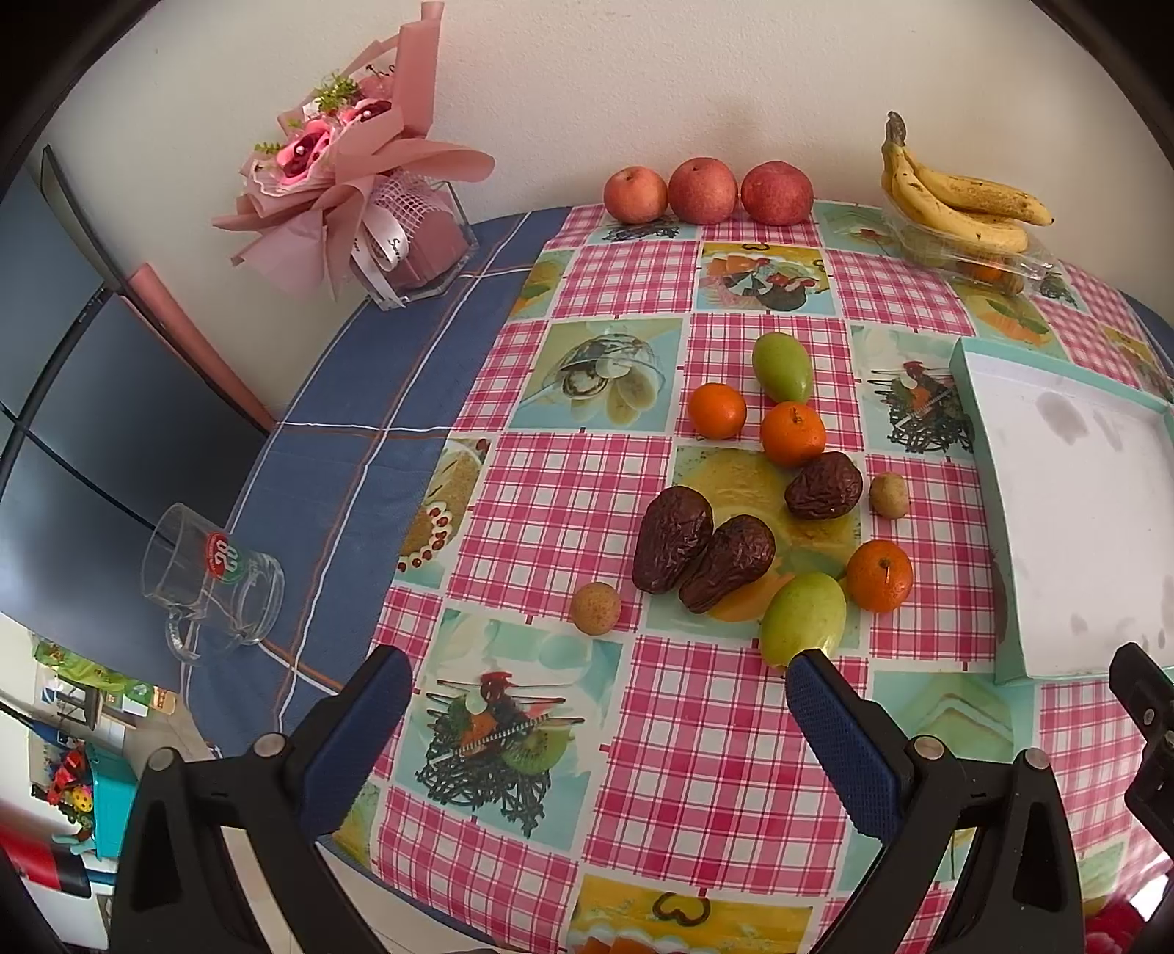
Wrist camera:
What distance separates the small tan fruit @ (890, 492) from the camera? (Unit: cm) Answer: 20.4 cm
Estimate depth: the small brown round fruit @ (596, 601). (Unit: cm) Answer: 22.1 cm
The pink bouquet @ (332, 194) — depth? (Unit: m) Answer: 0.254 m
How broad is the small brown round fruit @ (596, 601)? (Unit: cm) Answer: 2.5 cm
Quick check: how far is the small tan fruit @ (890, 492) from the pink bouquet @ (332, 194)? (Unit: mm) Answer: 457 mm
